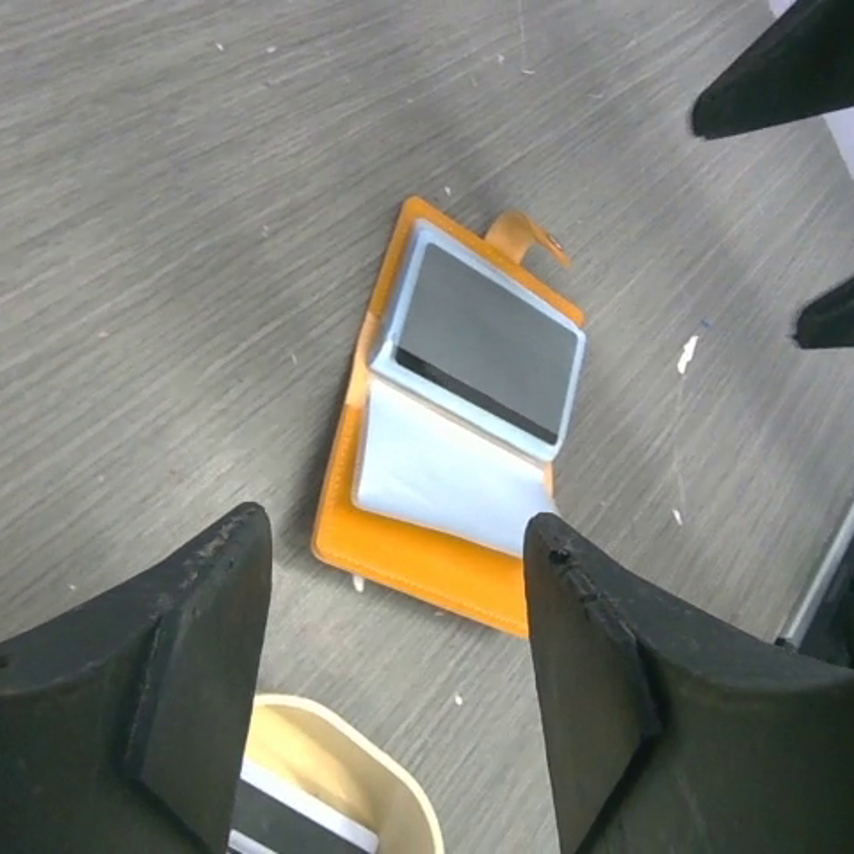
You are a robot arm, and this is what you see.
Q: fingertips—the orange card holder at x=431, y=564 distance? Reply in plain English.
A: The orange card holder at x=431, y=564 lies roughly 123 mm from the fingertips.
